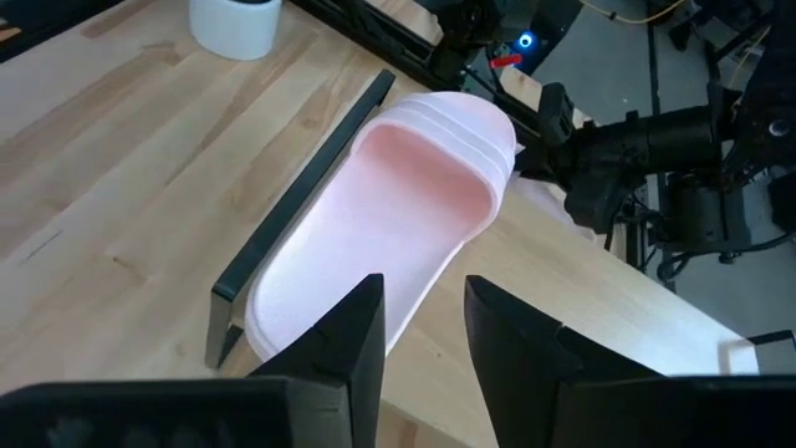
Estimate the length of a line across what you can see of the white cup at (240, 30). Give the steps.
Actual size ≈ 9.8 cm
Opposite edges: (190, 30), (276, 30)
Size in the image = 276 - 190 = 86 px
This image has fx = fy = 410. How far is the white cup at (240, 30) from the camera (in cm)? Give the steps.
Distance from the camera = focal length · actual size / size in the image = 410 · 9.8 / 86 = 46.7 cm
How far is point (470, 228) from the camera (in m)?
0.25
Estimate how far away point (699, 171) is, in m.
0.35
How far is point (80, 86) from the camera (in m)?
0.39
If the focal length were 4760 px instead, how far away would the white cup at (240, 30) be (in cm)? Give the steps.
Distance from the camera = focal length · actual size / size in the image = 4760 · 9.8 / 86 = 542.4 cm
